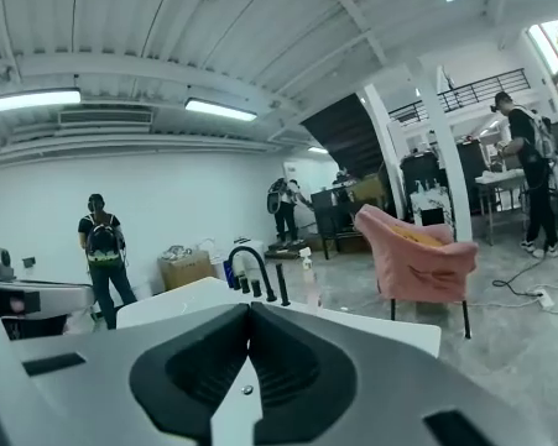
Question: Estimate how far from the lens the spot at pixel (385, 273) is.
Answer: About 114 centimeters.

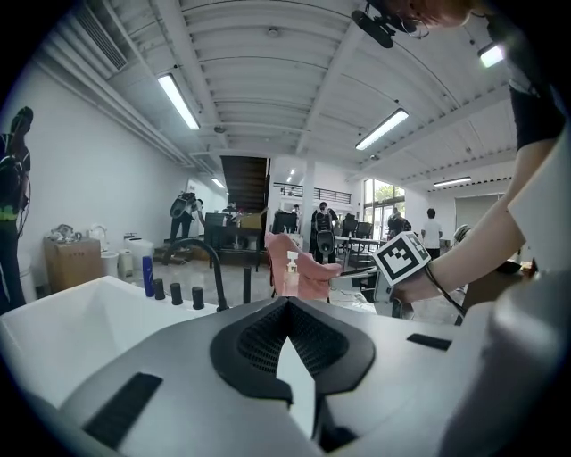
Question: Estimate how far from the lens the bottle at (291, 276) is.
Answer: About 47 centimeters.

